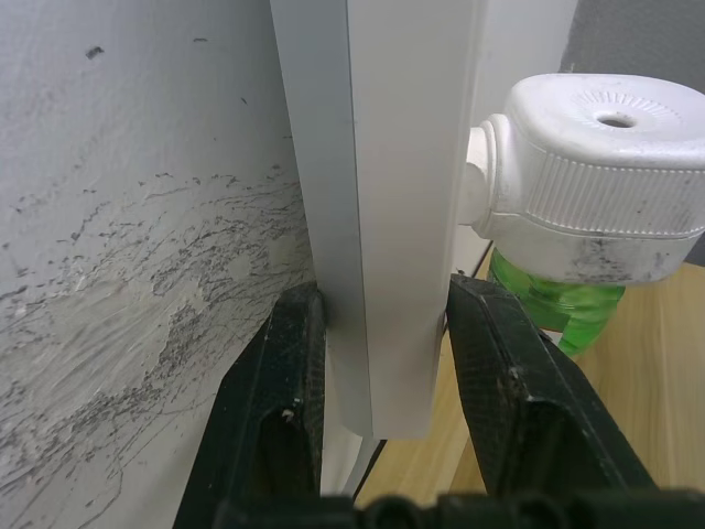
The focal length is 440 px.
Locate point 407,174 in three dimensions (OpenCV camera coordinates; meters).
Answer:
(0.010, -0.015, 0.074)

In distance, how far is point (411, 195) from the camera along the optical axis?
76 mm

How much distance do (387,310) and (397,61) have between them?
0.162ft

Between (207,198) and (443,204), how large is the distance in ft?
0.169

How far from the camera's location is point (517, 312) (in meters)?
0.077

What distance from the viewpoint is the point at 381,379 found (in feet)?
0.356

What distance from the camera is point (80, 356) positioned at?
0.082m

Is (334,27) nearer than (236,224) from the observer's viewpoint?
Yes

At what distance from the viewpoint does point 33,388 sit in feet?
0.251

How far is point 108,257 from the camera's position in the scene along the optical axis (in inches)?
3.19

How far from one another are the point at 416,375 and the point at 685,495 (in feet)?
0.195

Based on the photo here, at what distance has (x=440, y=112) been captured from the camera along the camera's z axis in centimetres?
6.8

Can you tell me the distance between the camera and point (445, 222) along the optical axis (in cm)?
7.8

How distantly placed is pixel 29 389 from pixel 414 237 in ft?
0.240

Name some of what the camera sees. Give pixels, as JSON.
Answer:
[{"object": "heater", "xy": [594, 166]}]

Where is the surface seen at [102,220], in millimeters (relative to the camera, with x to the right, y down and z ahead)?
(-44, -8, 78)

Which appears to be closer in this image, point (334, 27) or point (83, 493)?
point (334, 27)

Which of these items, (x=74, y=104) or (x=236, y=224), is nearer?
(x=74, y=104)
